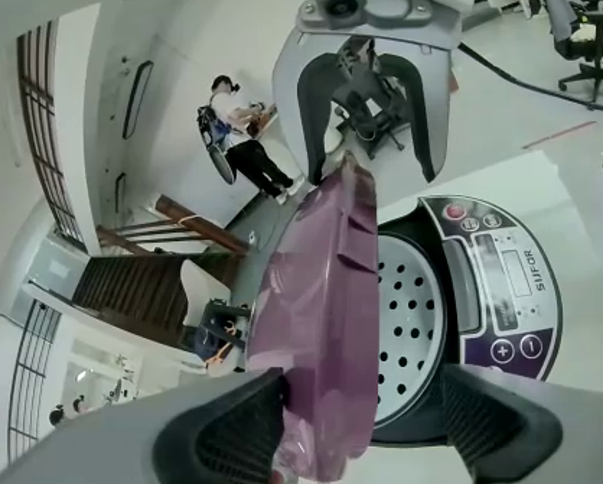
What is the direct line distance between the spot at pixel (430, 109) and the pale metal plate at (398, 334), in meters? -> ~0.222 m
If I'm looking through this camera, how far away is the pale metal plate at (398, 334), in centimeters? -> ~21.4 cm
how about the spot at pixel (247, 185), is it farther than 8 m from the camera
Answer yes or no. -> no
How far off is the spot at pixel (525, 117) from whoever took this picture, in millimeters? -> ~950 mm
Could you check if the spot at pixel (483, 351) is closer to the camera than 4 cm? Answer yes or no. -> no
